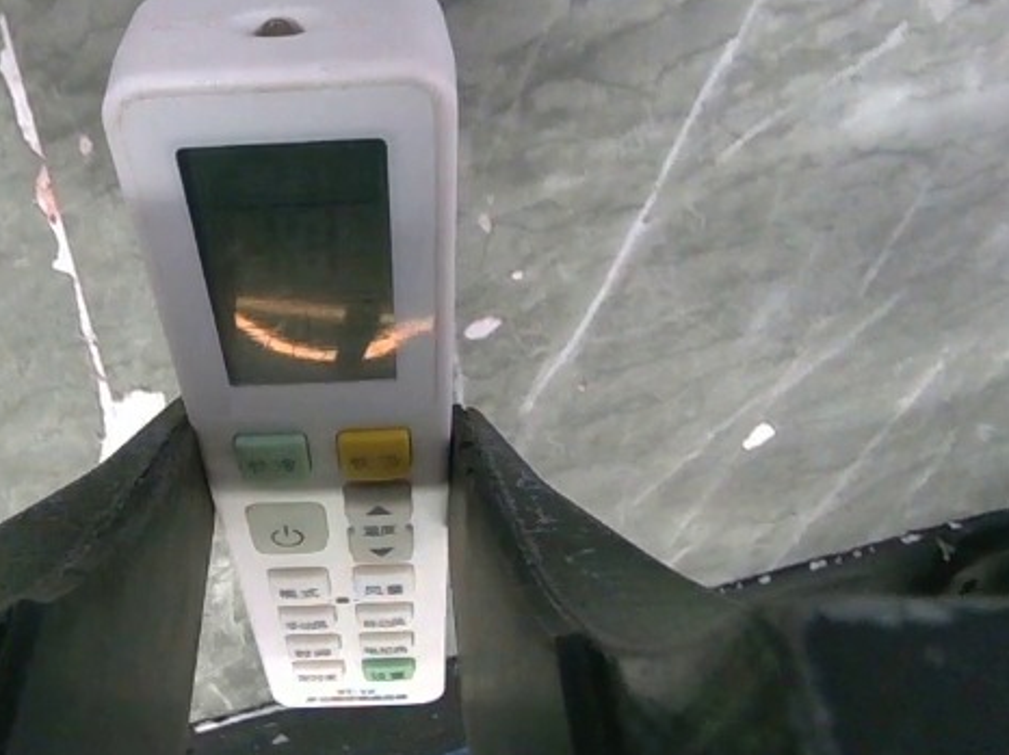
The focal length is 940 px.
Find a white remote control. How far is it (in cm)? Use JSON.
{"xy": [278, 104], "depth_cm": 9.2}
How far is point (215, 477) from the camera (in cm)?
12.5
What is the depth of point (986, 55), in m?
0.206
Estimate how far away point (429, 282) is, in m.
0.108
